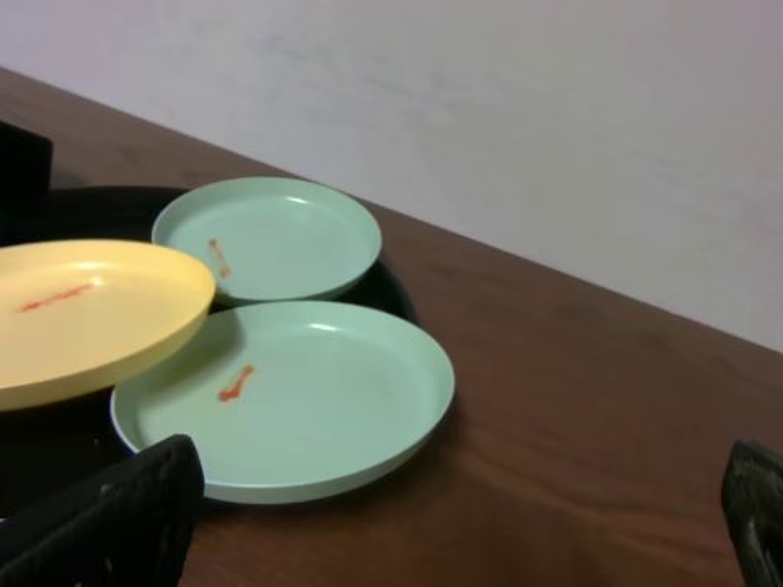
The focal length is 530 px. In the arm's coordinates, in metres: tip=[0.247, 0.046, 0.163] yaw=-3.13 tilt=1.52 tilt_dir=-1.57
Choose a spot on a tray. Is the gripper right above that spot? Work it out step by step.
Tray: pixel (15, 455)
Where the gripper would land: below the image
Gap right in the image: about -0.188 m
Gap up in the image: about 0.123 m
Image right, in the arm's axes = (cos(yaw), sin(yaw)) = (cos(-3.13), sin(-3.13)) = (-1.000, -0.012)
Image up, in the arm's axes = (-sin(yaw), cos(yaw)) = (0.012, -1.000)
Move = gap right * image right + gap up * image up = -0.188 * (-1.000, -0.012) + 0.123 * (0.012, -1.000) = (0.189, -0.121) m
Goal = tip + move = (0.247, 0.046) + (0.189, -0.121) = (0.436, -0.075) m
Distance to move = sqrt(0.189^2 + (-0.121)^2) = 0.224 m
Lined up (within 0.02 m)? 0.224 >= 0.02, so no
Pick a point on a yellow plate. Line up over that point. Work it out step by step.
Yellow plate: pixel (66, 312)
Where the gripper would land: below the image
Gap right in the image: about -0.221 m
Gap up in the image: about 0.216 m
Image right, in the arm's axes = (cos(yaw), sin(yaw)) = (cos(-3.13), sin(-3.13)) = (-1.000, -0.012)
Image up, in the arm's axes = (-sin(yaw), cos(yaw)) = (0.012, -1.000)
Move = gap right * image right + gap up * image up = -0.221 * (-1.000, -0.012) + 0.216 * (0.012, -1.000) = (0.224, -0.213) m
Goal = tip + move = (0.247, 0.046) + (0.224, -0.213) = (0.471, -0.167) m
Distance to move = sqrt(0.224^2 + (-0.213)^2) = 0.309 m
Lined up before moving (within 0.02 m)? 0.309 >= 0.02, so no
